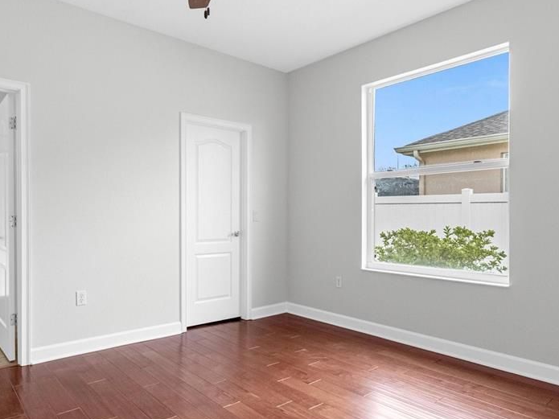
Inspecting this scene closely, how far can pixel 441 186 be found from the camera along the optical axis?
149 inches

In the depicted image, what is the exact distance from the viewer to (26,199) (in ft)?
10.6

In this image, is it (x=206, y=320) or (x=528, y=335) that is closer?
(x=528, y=335)

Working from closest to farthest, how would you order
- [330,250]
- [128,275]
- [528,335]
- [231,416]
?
[231,416] → [528,335] → [128,275] → [330,250]

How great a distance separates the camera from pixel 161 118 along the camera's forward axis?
4062 millimetres

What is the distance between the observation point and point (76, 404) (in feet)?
8.36

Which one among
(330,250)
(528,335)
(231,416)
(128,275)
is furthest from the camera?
(330,250)

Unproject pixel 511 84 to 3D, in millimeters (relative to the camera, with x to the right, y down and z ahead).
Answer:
(1750, -939, 3275)

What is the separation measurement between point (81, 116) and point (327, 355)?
114 inches

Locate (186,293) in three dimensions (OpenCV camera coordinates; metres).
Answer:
(-0.94, 0.86, 4.20)

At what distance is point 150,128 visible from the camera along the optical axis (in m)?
3.98

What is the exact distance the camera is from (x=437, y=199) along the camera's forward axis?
381 cm

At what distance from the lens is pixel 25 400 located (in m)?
2.59

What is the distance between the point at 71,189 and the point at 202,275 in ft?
5.20

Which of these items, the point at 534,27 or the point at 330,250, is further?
the point at 330,250

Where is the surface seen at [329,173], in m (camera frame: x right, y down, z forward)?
(0.55, -0.39, 4.67)

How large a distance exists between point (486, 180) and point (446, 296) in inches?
39.9

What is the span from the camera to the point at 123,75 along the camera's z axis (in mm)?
3811

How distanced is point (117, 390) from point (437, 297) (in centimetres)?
266

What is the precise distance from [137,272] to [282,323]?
1.68 meters

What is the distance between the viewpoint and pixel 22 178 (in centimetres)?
323

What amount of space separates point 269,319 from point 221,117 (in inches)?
90.9

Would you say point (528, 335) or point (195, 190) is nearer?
point (528, 335)
